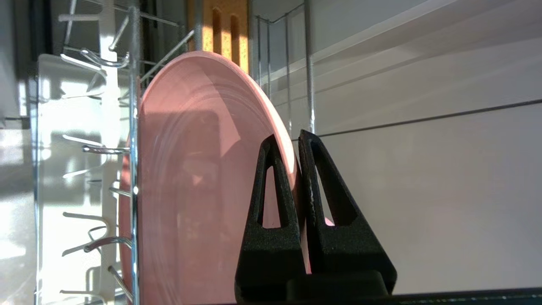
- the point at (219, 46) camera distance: 24.4 centimeters.
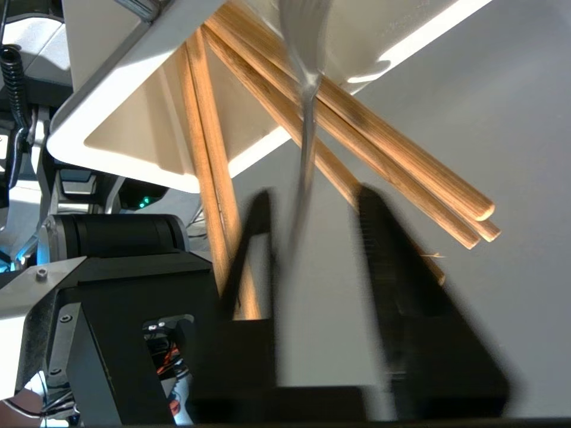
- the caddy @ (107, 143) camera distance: 13.8 centimeters.
